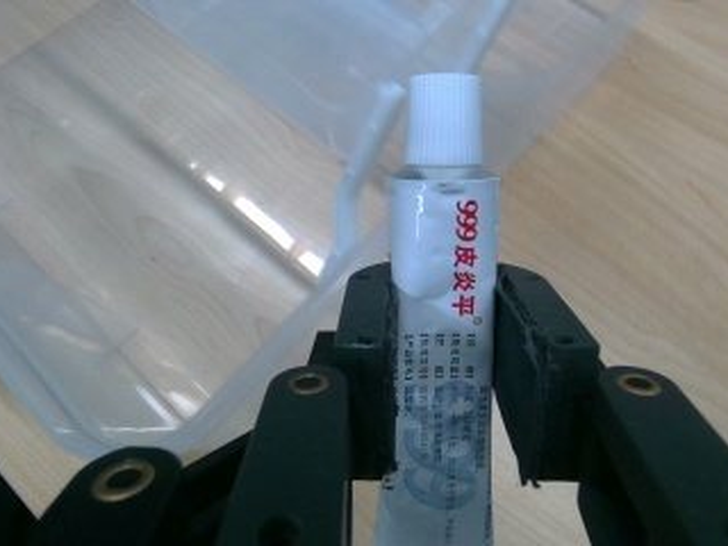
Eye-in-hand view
What's the range from the camera to the ribbed white cap?
Answer: 9.1 centimeters
To pick up the ribbed white cap, how wide is it across?
Answer: 1.4 centimeters
